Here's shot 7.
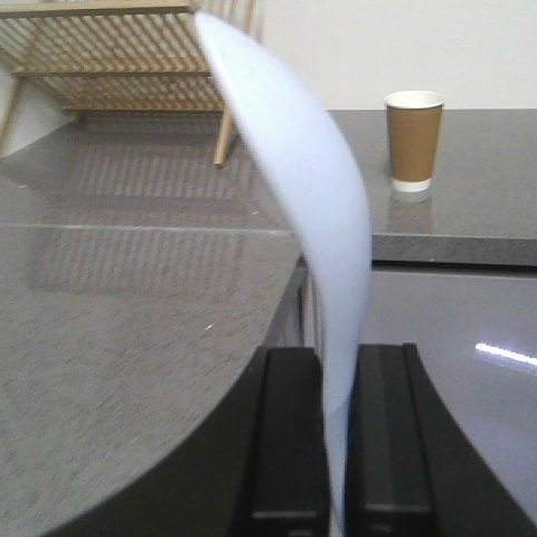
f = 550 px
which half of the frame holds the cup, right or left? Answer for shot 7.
Right
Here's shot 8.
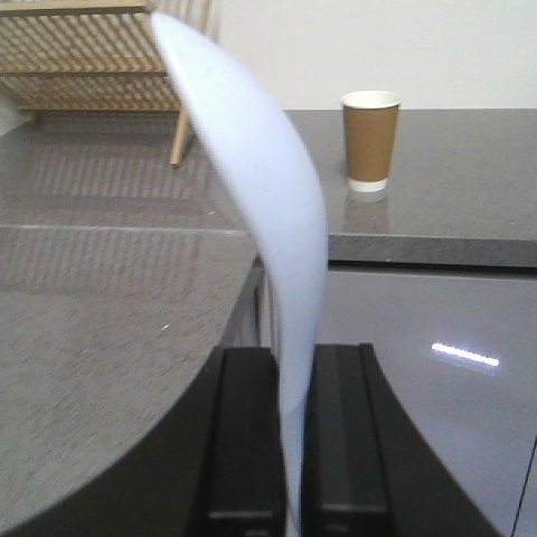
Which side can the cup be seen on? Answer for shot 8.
Right
